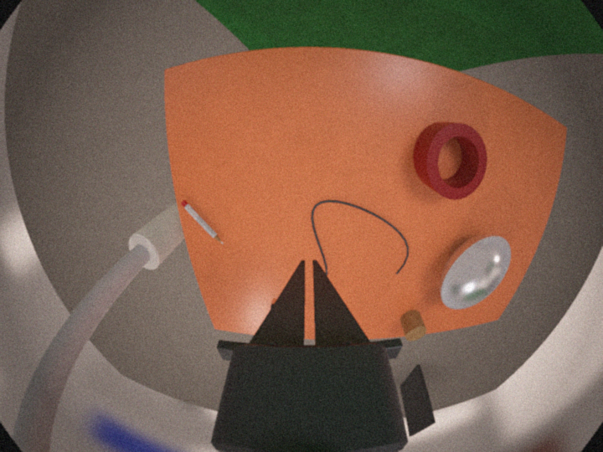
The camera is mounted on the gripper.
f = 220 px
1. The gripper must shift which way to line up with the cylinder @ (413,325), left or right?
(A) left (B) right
B
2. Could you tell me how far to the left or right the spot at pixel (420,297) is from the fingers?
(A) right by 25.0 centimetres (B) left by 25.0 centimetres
A
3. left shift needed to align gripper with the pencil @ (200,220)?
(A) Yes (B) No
A
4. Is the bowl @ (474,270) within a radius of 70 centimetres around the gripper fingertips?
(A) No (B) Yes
B
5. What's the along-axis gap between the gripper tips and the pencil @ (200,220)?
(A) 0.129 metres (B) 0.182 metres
B
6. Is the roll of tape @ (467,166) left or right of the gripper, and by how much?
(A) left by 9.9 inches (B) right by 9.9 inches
B
